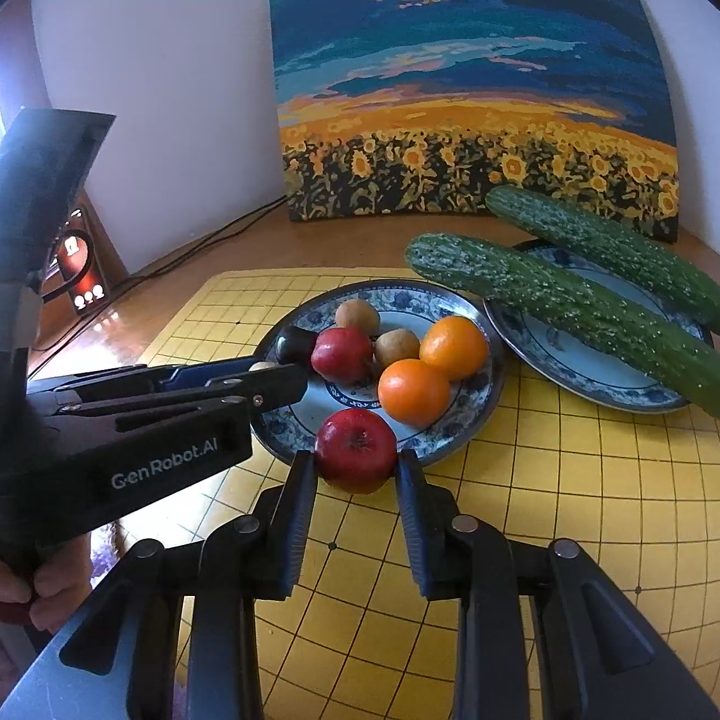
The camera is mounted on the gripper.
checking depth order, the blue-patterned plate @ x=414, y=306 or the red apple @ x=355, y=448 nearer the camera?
red apple
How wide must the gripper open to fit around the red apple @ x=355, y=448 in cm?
2.8
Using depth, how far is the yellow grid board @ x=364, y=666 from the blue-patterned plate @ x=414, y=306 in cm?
20.6
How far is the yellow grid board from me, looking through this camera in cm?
9.6
